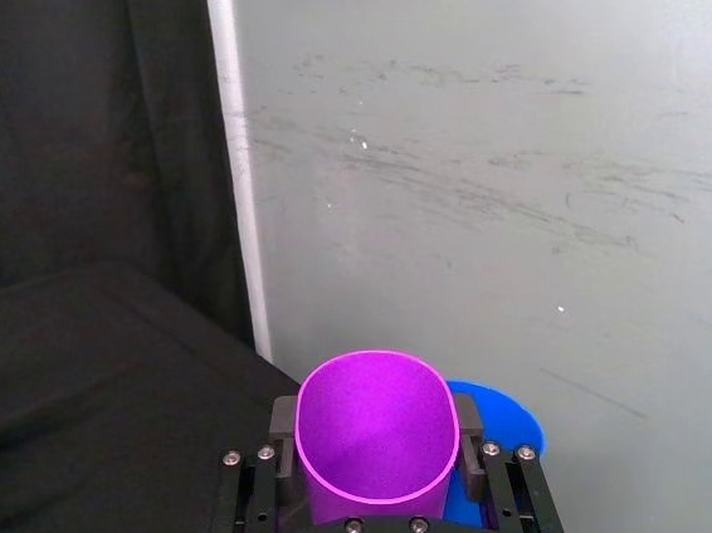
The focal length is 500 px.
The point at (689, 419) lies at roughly 51.3 centimeters from the camera.
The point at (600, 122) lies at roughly 48.0 centimeters from the camera.
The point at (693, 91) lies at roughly 42.0 centimeters from the camera.
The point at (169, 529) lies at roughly 36.9 centimeters from the camera.
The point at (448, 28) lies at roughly 56.3 centimeters from the camera.
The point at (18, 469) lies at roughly 41.5 centimeters from the camera.
